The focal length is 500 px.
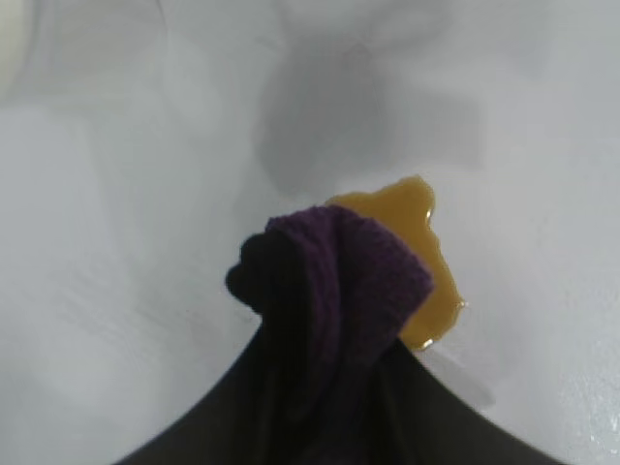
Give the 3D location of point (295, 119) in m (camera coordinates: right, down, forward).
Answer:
(-0.007, -0.043, 0.207)

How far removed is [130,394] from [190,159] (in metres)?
0.124

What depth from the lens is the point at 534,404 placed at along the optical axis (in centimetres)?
20.1

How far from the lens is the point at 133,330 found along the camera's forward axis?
0.245 meters

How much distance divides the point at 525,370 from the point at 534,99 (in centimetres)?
10.5

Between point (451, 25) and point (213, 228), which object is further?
point (213, 228)

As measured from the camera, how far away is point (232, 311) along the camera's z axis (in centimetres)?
22.9

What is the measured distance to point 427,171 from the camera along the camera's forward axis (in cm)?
19.5

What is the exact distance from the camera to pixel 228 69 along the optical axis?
211 millimetres

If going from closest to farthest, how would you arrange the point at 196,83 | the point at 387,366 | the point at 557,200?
the point at 387,366 → the point at 557,200 → the point at 196,83

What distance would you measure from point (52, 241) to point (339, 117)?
157 millimetres

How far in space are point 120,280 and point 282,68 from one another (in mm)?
128

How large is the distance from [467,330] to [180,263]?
0.427 feet

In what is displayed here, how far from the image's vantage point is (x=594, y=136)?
0.178m

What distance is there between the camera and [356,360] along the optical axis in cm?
9.4

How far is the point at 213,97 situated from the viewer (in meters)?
0.215

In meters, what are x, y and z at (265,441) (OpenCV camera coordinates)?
(-0.007, 0.031, 0.071)

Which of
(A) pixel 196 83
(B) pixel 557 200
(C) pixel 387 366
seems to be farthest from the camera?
(A) pixel 196 83

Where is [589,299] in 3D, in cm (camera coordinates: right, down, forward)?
(10.3, 2.9, 18.8)

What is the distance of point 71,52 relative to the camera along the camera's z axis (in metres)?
0.230

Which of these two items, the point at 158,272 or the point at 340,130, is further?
the point at 158,272

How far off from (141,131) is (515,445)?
204 millimetres

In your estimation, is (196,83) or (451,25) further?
(196,83)
